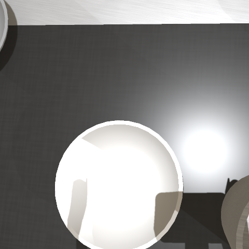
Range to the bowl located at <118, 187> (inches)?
10.0 in.

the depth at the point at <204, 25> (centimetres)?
26.2 cm.

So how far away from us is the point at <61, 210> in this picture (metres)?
0.239 m.

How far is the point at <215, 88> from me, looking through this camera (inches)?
9.9 in.

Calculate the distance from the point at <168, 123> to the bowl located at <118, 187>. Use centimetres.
6.8 cm.

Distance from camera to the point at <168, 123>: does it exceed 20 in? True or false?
False.

